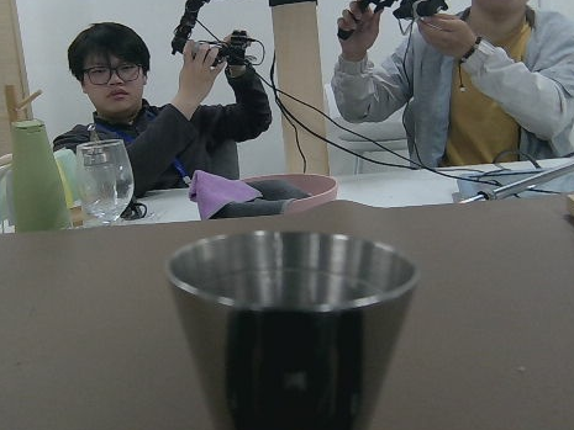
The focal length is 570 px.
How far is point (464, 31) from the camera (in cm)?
119.9
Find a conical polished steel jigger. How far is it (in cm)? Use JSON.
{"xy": [290, 314], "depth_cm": 17.3}
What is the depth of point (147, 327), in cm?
40.3
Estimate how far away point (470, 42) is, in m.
1.205
